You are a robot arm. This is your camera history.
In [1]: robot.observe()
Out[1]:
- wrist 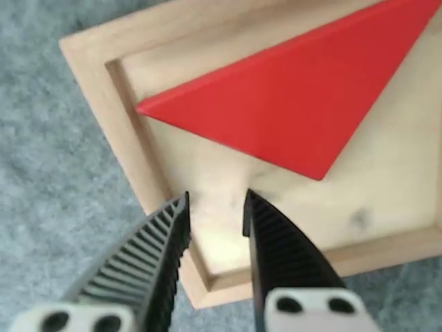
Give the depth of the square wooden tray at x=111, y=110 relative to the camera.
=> 10.2 cm
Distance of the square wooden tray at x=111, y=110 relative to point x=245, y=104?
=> 4.4 cm
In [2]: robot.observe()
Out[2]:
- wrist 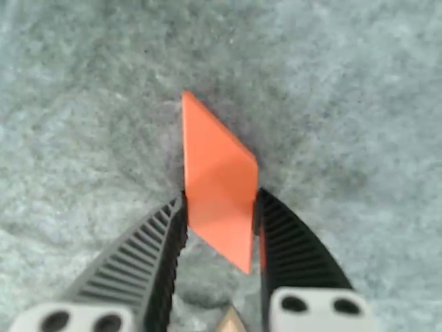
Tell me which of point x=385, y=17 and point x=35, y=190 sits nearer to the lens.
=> Point x=385, y=17
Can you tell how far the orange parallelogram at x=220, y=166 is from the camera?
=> 11.2 cm
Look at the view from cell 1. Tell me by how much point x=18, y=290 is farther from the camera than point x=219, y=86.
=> 4.1 cm
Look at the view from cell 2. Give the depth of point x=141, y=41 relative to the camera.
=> 10.2 cm
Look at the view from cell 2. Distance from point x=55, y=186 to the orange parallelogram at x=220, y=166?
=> 6.5 cm
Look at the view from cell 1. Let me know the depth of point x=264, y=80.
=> 9.9 cm
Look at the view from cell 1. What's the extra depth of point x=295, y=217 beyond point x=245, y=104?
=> 2.9 cm
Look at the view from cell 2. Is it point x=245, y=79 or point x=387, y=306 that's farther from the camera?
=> Point x=387, y=306
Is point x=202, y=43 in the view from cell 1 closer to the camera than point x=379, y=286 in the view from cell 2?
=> Yep
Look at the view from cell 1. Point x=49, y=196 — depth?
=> 11.8 cm
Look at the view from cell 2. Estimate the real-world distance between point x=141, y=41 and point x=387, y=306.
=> 15.2 cm
